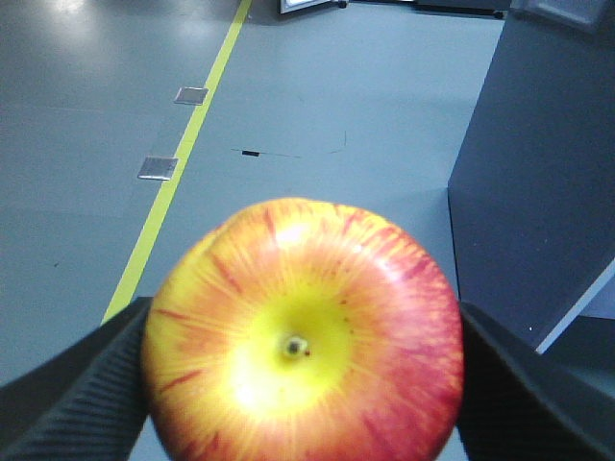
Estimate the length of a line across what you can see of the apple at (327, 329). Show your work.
True size ≈ 7.1 cm
Edges: (145, 329), (460, 329)
Size in the image = 460 − 145 = 315 px
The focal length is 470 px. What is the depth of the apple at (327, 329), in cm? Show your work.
Distance from the camera = focal length × true size / size in the image = 470 × 7.1 / 315 = 10.6 cm
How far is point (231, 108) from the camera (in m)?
1.993
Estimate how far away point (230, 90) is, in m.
2.068
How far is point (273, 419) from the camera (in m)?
0.095
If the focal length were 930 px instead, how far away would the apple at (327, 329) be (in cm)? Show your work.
Distance from the camera = focal length × true size / size in the image = 930 × 7.1 / 315 = 21.0 cm
